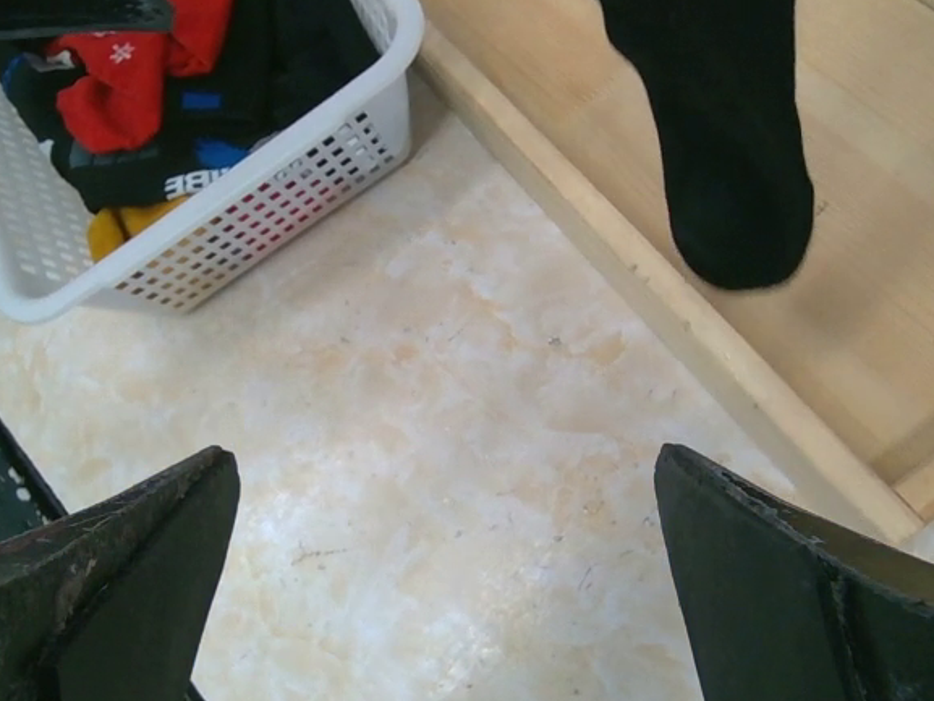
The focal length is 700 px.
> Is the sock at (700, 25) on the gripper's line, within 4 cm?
No.
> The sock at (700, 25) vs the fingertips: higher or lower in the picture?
Higher.
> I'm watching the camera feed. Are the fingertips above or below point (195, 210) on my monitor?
Below.
